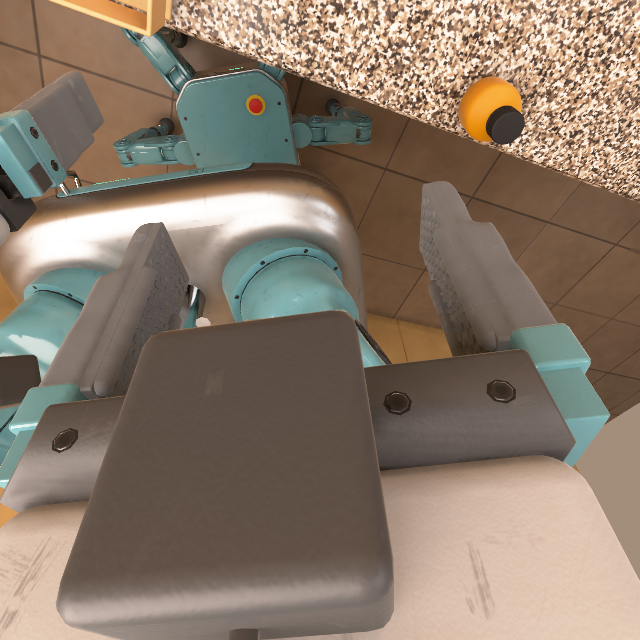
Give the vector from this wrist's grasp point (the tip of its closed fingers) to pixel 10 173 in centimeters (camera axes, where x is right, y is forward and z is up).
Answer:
(-12.5, 1.8, 3.0)

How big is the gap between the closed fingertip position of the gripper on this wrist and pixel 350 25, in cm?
34.6

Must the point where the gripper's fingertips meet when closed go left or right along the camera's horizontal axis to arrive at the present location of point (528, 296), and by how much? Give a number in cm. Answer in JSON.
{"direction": "right", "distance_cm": 5.9}

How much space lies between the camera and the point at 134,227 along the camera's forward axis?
1.567ft

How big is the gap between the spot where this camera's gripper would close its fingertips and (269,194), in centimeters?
33.2

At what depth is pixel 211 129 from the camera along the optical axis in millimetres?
1031

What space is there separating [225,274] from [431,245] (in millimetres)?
411

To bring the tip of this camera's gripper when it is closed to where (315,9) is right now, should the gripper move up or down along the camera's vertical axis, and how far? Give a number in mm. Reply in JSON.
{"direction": "up", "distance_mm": 261}

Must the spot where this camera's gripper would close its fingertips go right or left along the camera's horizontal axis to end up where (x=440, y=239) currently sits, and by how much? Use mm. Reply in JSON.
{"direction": "right", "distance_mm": 45}

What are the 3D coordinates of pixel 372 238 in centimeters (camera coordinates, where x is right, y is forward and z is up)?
(21.2, 160.6, 32.8)

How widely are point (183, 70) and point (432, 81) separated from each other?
0.773 metres

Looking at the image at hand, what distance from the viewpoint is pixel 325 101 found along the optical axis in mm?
1240

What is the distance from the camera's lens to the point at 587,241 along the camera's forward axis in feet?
5.471

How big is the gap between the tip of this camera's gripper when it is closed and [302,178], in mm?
348

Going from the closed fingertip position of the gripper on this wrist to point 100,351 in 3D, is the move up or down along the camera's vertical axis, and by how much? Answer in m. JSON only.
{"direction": "down", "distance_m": 0.041}

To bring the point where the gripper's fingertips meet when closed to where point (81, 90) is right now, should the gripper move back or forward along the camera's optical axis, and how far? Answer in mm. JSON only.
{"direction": "forward", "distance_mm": 69}

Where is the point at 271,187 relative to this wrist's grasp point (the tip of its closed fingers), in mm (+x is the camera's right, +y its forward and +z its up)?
(-47, 308, 121)

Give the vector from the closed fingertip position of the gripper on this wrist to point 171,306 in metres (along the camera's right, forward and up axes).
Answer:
(-0.045, -0.010, -0.028)

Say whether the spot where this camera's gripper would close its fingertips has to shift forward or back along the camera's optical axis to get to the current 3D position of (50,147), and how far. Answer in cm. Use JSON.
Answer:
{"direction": "forward", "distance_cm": 3.2}

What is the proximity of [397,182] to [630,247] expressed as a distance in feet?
3.583
